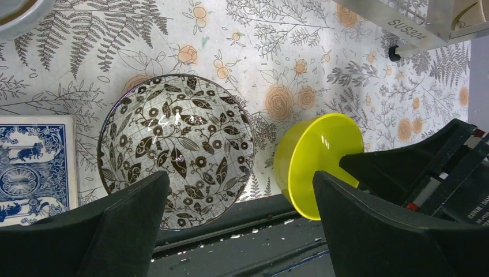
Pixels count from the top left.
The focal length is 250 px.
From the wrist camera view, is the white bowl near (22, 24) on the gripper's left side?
yes

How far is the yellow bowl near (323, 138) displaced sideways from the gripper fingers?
My estimate is 9.4 cm right.

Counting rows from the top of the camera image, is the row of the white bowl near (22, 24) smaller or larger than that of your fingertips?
The row number is smaller for the white bowl near (22, 24).

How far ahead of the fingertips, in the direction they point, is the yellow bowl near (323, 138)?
Still 11.1 cm.

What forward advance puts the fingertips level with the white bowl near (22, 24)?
Still 5.6 cm.

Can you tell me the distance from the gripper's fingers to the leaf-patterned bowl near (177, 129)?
The leaf-patterned bowl near (177, 129) is 10.3 cm away.

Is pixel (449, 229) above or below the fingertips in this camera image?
In the camera image, pixel (449, 229) is below the fingertips.

